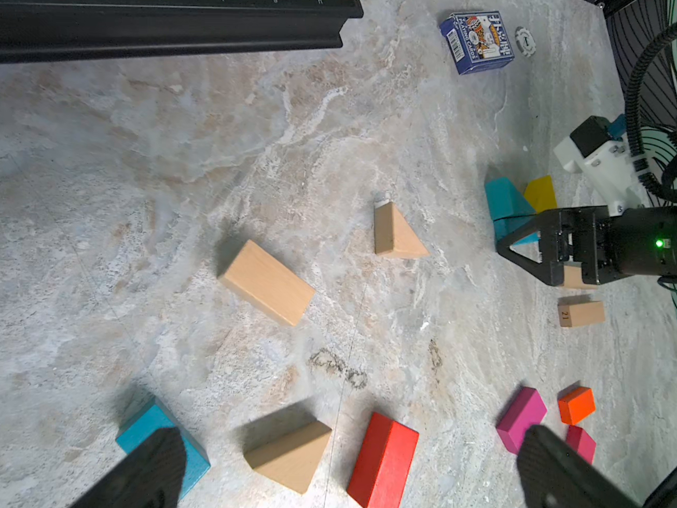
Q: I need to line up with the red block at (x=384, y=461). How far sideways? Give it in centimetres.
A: About 2.6 cm to the right, I think.
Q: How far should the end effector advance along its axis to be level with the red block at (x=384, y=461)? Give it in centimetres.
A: Close to 9.9 cm.
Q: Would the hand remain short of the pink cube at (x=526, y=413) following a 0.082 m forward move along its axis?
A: Yes.
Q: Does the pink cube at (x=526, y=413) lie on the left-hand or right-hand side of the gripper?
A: The answer is right.
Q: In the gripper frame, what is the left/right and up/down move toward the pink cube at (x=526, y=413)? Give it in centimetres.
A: Go 18.0 cm to the right and 21.4 cm down.
